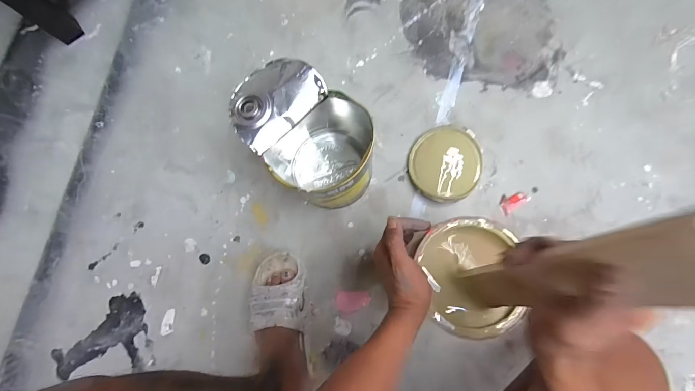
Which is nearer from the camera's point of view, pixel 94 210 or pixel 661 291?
pixel 661 291

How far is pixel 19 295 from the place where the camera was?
25.96 inches

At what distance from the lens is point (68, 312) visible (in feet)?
2.157

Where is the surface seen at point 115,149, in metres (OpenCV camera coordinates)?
(-0.508, -0.100, 0.701)

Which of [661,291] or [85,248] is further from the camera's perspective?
[85,248]

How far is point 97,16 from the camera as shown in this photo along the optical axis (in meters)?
0.747

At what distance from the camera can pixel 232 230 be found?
0.676 metres

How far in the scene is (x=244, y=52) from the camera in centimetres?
72.7

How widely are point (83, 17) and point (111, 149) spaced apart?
0.330m

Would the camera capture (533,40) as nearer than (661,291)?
No

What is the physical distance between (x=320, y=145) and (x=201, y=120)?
0.893 feet

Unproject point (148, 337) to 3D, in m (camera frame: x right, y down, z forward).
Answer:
(-0.401, 0.287, 0.644)

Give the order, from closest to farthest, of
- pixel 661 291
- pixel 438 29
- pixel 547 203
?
pixel 661 291 < pixel 547 203 < pixel 438 29

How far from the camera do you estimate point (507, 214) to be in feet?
2.100

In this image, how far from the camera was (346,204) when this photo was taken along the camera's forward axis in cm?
65.1

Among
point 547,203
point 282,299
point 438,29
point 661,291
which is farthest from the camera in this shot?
point 438,29

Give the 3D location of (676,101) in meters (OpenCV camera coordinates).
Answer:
(0.679, -0.194, 0.659)

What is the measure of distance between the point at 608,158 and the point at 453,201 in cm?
33.2

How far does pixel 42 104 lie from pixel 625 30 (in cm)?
130.0

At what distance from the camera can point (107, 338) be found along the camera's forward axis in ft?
2.143

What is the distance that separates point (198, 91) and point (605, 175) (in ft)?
2.873

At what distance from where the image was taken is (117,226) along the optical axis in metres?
0.679

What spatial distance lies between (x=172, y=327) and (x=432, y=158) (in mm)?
633
